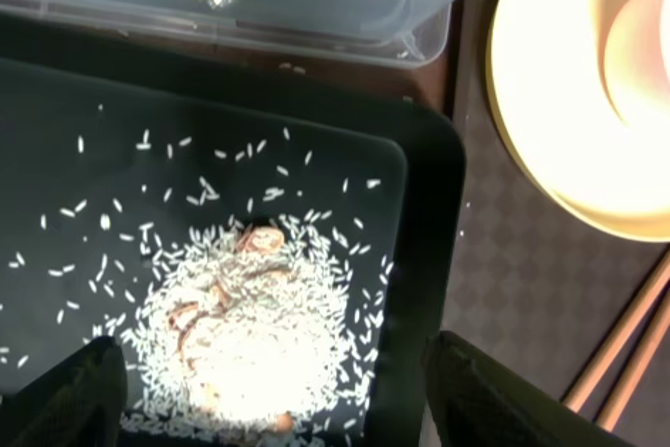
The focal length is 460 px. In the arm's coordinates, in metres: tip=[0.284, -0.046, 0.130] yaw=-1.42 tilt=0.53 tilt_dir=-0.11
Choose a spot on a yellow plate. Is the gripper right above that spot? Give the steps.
Yellow plate: pixel (633, 180)
Where the gripper would land: (227, 279)
Offset right in the picture ~ 0.230 m
Offset up in the picture ~ 0.053 m
Picture right, in the arm's axes = (cos(yaw), sin(yaw)) = (cos(-1.42), sin(-1.42)) = (0.150, -0.989)
Picture up, in the arm's axes = (-sin(yaw), cos(yaw)) = (0.989, 0.150)
Move = offset right * picture right + offset up * picture up = 0.230 * (0.150, -0.989) + 0.053 * (0.989, 0.150) = (0.087, -0.220) m
New position = tip + move = (0.284, -0.046) + (0.087, -0.220) = (0.371, -0.266) m
Distance to move = sqrt(0.087**2 + (-0.220)**2) = 0.237 m
Lined up (within 0.02 m)? 0.237 >= 0.02, so no
